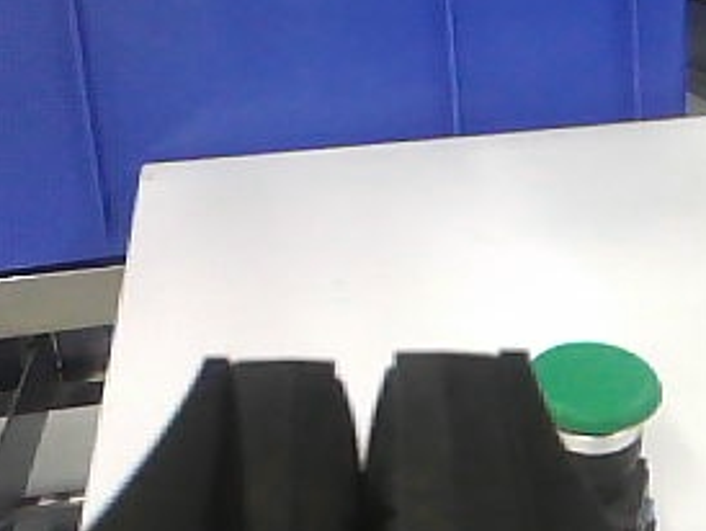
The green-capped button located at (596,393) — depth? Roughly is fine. 33 cm
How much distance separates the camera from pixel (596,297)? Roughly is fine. 51 cm
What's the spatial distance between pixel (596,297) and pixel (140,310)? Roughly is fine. 18 cm
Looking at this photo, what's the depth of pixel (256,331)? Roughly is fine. 50 cm
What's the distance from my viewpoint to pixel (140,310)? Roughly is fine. 53 cm
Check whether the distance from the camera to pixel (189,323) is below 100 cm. Yes
